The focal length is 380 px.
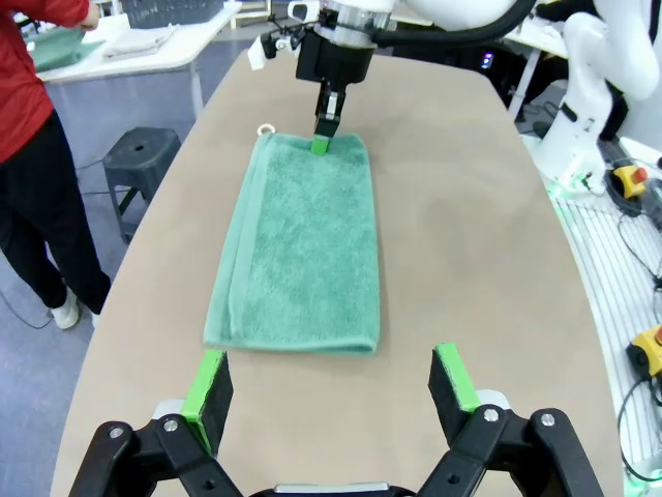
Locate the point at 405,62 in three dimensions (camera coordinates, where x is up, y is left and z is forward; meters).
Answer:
(0.456, -0.180, 0.797)

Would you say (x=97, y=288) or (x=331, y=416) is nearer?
(x=331, y=416)

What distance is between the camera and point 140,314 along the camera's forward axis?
1.208ft

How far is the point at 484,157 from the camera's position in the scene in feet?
1.914

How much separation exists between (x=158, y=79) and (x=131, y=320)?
9.282 ft

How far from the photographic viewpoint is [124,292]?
38.3 centimetres

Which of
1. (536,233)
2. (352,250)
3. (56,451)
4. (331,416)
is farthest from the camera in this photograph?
(56,451)

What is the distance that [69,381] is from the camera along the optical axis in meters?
1.119

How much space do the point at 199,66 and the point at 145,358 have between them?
3004 millimetres

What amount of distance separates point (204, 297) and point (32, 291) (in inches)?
60.17

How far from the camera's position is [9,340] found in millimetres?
1162

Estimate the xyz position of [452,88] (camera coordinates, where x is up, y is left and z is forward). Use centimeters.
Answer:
(36.4, -26.8, 73.5)

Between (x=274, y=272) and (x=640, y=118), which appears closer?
(x=274, y=272)

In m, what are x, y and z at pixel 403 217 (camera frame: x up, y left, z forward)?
(0.049, -0.096, 0.479)

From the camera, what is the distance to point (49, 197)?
0.731 m

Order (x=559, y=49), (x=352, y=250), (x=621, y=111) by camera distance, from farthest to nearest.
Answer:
(x=621, y=111), (x=559, y=49), (x=352, y=250)

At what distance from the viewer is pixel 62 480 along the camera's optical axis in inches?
9.66

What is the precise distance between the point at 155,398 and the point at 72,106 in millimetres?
2982

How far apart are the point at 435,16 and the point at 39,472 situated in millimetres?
1653

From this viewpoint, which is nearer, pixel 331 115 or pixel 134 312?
pixel 134 312

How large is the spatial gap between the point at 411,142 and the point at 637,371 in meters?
0.584

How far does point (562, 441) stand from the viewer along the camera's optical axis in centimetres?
7.7

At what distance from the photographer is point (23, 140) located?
592mm
